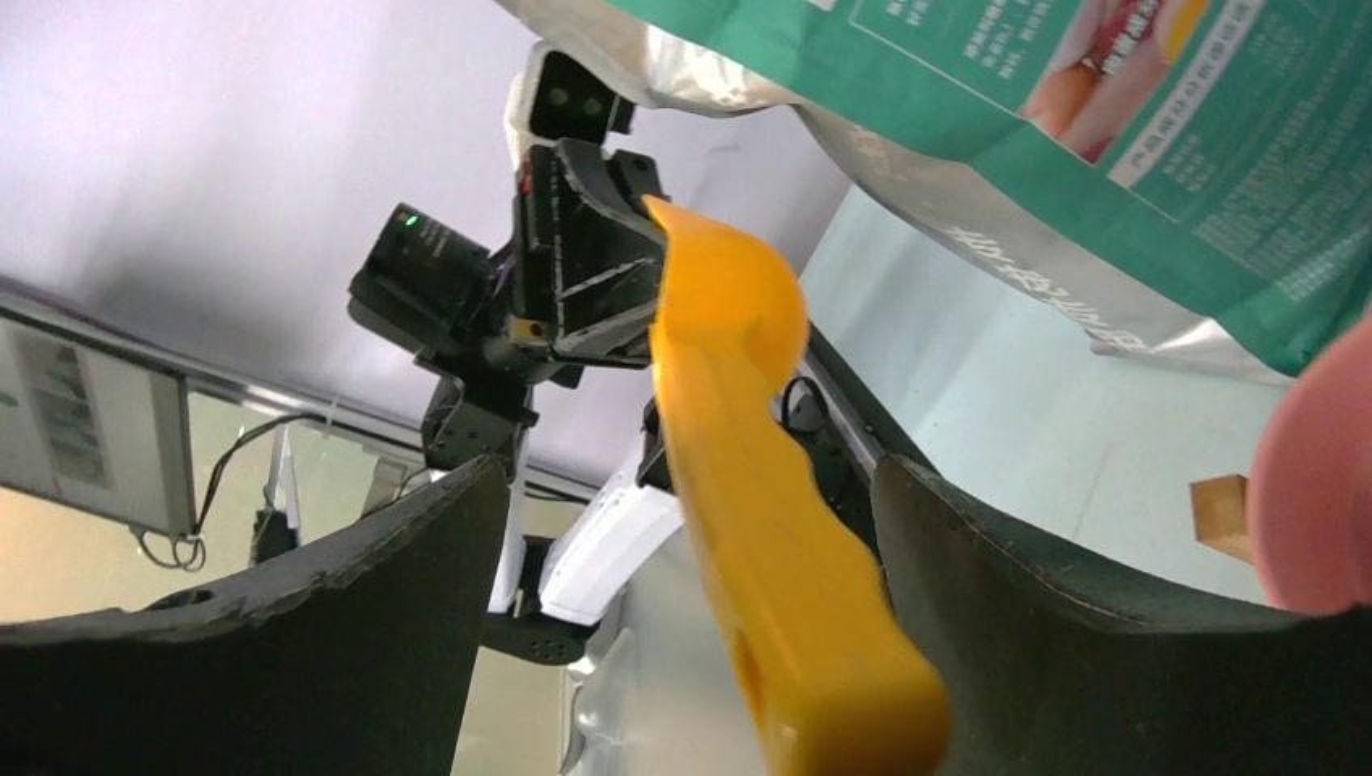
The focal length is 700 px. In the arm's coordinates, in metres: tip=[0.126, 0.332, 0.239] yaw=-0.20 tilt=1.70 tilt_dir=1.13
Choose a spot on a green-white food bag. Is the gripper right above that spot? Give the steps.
Green-white food bag: pixel (1198, 173)
Going straight down, the gripper lands at: (1344, 731)
Offset right in the picture ≈ 0.102 m (as if seen from straight overhead; perspective puts the point's pixel left of the landing spot)
Offset up in the picture ≈ 0.088 m
Picture right, in the arm's axes = (cos(yaw), sin(yaw)) = (cos(-0.20), sin(-0.20)) = (0.980, -0.199)
Picture up, in the arm's axes = (-sin(yaw), cos(yaw)) = (0.199, 0.980)
Move = offset right * picture right + offset up * picture up = 0.102 * (0.980, -0.199) + 0.088 * (0.199, 0.980) = (0.117, 0.066) m
Goal = tip + move = (0.126, 0.332) + (0.117, 0.066) = (0.243, 0.398) m
Length of the move = sqrt(0.117^2 + 0.066^2) = 0.134 m
Lined up (within 0.02 m)? 0.134 >= 0.02, so no
